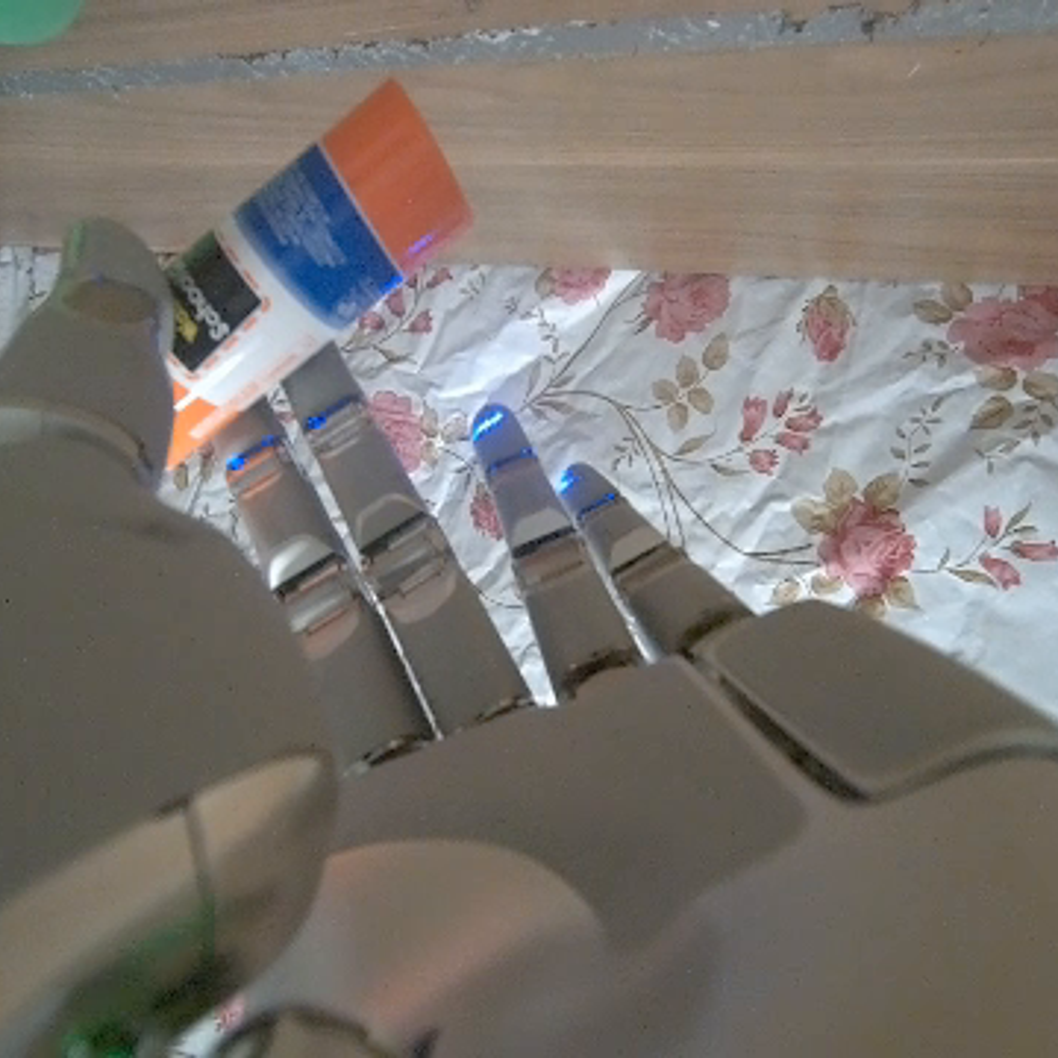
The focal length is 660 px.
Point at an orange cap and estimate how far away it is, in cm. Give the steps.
Position in the image: (383, 148)
Edges: (358, 201), (438, 152)
Apparent size = sqrt((438 - 358)^2 + (201 - 152)^2) = 94 px
Actual size: about 1.6 cm
Distance = focal length * actual size / apparent size = 660 * 1.6 / 94 = 11.2 cm
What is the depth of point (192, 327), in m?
0.118
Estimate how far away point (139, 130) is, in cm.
38.1
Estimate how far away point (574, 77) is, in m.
0.278
